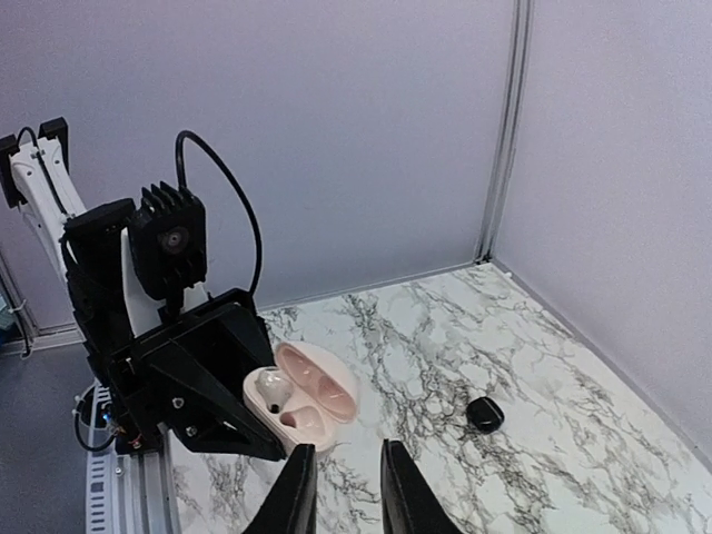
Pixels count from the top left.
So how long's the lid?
4.2 cm.
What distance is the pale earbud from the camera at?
It's 15.8 cm away.
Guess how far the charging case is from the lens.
The depth is 15.6 cm.
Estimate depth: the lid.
About 15.8 cm from the camera.
